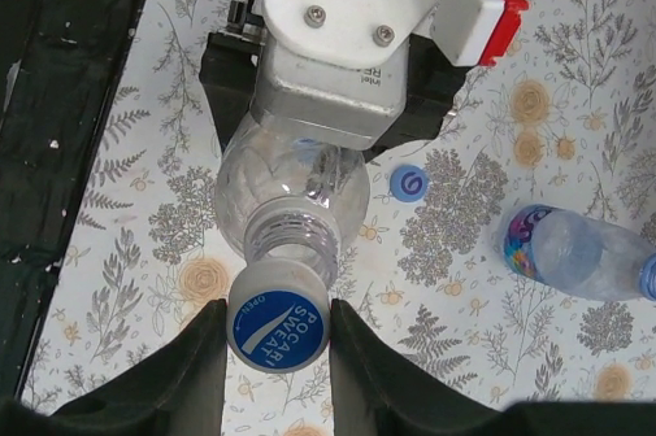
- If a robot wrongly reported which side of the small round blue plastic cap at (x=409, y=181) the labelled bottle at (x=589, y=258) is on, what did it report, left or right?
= left
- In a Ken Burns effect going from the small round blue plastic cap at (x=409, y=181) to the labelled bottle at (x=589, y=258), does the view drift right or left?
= right
